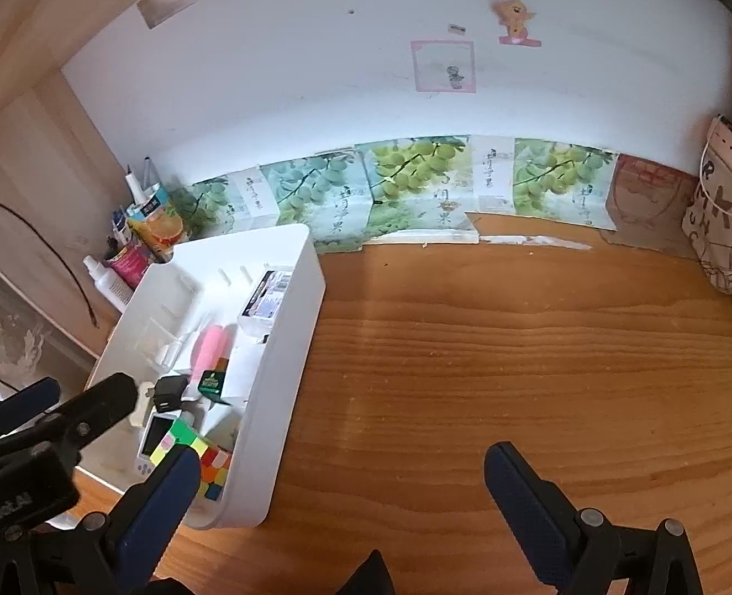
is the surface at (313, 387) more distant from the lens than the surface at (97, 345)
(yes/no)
No.
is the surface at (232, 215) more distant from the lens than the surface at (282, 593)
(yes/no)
Yes.
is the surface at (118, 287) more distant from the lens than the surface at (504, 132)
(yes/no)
Yes.
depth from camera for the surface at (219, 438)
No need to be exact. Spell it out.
Thirty-one centimetres.
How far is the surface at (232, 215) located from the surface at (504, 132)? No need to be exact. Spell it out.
Forty-six centimetres.
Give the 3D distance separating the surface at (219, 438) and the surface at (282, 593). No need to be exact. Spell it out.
Seventeen centimetres.
